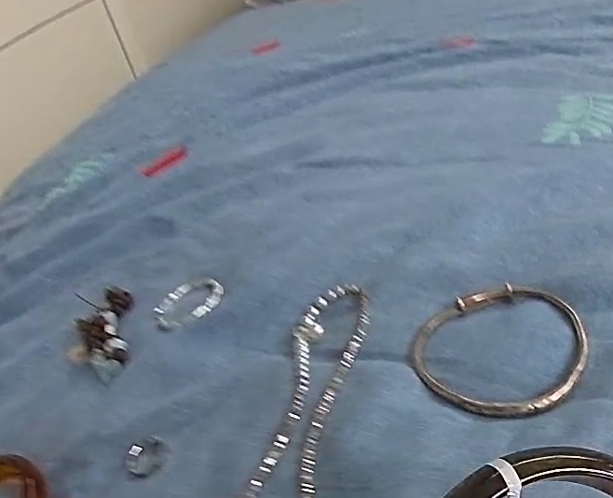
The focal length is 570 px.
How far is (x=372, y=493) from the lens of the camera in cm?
18.1

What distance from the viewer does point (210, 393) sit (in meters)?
0.254

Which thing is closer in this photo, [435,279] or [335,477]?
[335,477]

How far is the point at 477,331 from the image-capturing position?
23.0cm

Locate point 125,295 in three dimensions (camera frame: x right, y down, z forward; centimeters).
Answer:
(-11.4, 2.3, 34.9)

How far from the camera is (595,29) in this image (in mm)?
543

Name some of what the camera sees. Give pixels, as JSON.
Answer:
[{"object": "thin silver bracelet", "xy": [498, 351]}, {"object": "white paper tag", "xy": [513, 495]}]

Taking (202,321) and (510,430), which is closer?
(510,430)

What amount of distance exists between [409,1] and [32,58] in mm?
921

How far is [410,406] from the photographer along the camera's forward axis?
208mm

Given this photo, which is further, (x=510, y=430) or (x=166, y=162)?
(x=166, y=162)

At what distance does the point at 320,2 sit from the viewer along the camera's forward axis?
1.074 m

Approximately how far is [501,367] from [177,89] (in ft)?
2.339

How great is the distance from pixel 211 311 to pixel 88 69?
52.65 inches

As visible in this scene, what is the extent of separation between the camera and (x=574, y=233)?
10.32 inches

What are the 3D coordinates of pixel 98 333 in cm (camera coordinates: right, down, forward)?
(-12.3, 4.2, 32.1)

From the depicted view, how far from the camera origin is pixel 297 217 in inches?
13.71

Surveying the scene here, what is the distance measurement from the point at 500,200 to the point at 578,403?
0.474 feet
